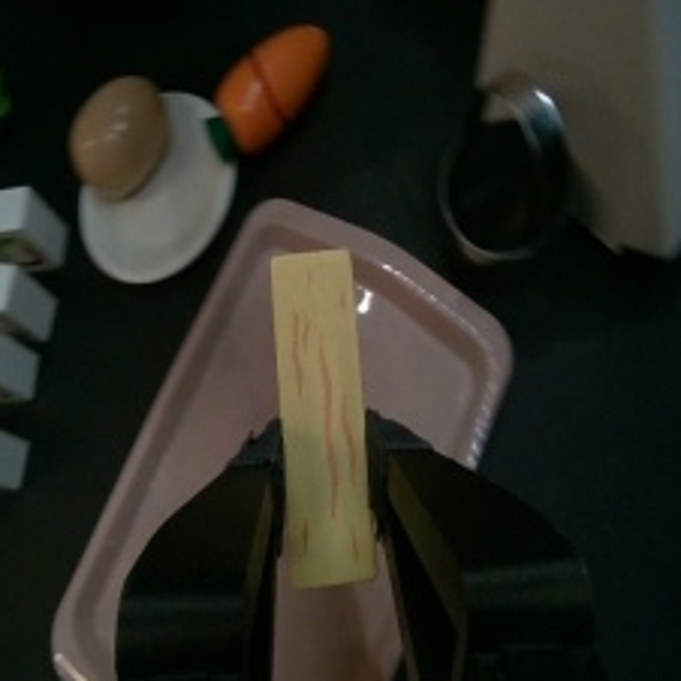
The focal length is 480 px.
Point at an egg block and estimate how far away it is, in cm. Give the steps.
Location: (317, 393)
Edge pixels: (283, 422), (364, 416)
Apparent size = √((364 - 283)² + (422 - 416)²) = 81 px
True size ≈ 2.2 cm
Distance = focal length · true size / apparent size = 480 · 2.2 / 81 = 13.0 cm
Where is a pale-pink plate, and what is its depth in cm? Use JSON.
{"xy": [435, 369], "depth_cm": 23.3}
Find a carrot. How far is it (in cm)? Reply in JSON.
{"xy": [275, 85], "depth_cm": 26.4}
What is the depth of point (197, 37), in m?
0.326
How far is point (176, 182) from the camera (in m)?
0.295
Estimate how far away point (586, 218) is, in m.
0.220
